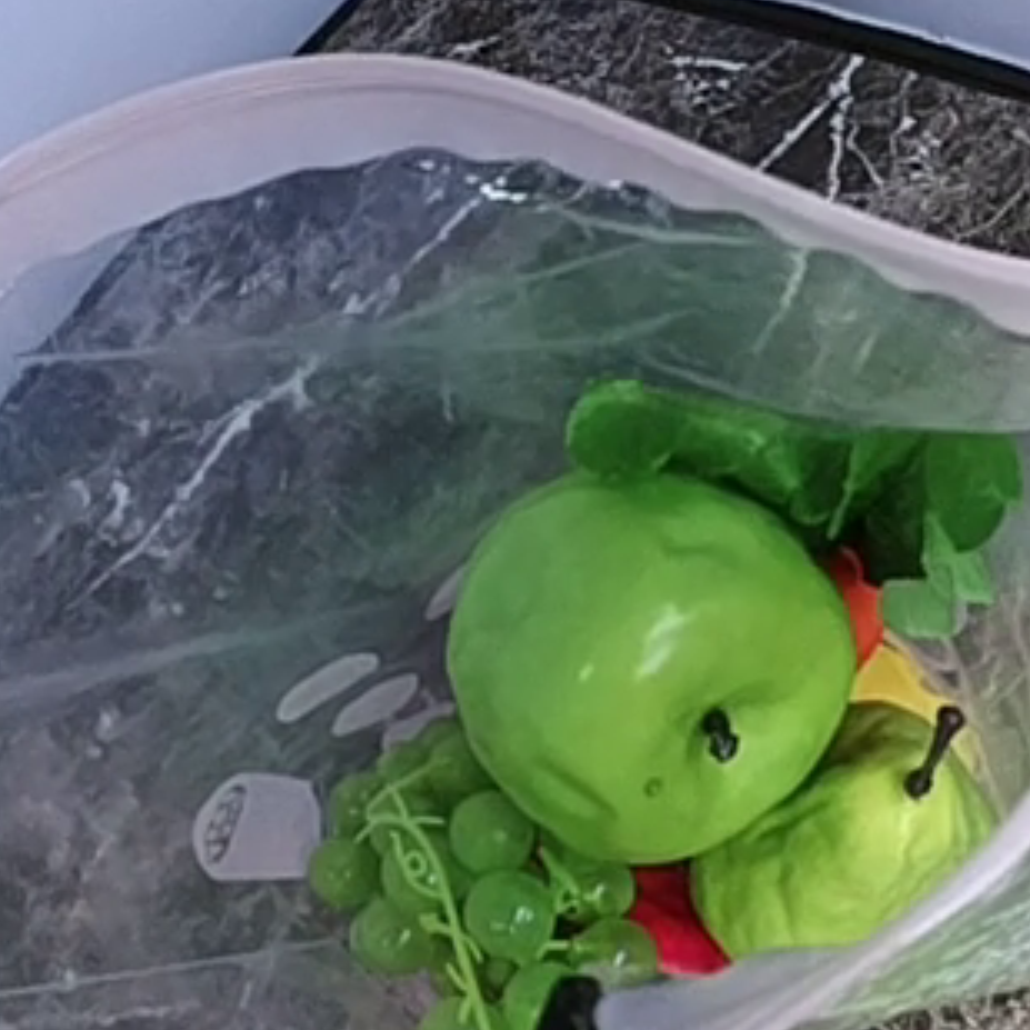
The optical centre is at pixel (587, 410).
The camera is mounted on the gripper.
From the gripper camera's point of view, where exactly is the food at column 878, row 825? Please answer with x, y, z in centimetres using the axes x right, y down, z forward.
(5.4, 7.7, 19.8)
